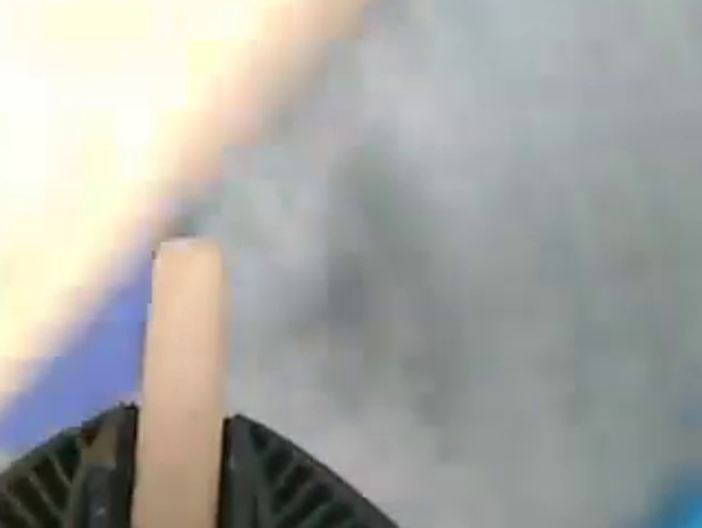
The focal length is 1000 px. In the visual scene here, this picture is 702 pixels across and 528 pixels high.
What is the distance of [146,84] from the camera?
15.0 centimetres

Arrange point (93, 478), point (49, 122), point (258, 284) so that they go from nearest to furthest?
point (93, 478) → point (49, 122) → point (258, 284)

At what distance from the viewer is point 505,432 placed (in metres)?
0.194

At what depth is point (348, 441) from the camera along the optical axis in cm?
18.9

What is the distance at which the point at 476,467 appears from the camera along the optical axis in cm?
19.6

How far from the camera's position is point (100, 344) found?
167 millimetres

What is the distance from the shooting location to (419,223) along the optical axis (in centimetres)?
17.4

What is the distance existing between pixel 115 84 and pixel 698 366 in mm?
119

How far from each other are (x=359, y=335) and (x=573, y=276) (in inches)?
1.53

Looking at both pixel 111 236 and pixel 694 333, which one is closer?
pixel 111 236

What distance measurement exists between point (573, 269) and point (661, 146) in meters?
0.025

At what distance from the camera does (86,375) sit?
0.168 m

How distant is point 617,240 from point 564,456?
0.145 ft

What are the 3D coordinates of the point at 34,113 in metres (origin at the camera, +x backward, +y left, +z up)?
(-0.150, 0.049, 0.023)

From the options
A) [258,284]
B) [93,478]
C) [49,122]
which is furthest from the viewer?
[258,284]

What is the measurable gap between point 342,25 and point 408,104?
1.8 cm

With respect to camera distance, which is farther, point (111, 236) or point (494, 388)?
point (494, 388)

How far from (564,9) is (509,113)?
1.8cm

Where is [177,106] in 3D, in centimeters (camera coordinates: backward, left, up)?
(-15.1, 2.6, 2.4)

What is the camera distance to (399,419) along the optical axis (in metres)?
0.189

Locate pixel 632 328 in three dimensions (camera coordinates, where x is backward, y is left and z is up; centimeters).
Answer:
(-19.0, -5.0, -1.2)

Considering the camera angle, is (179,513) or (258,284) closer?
(179,513)

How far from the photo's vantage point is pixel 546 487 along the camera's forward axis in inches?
7.91
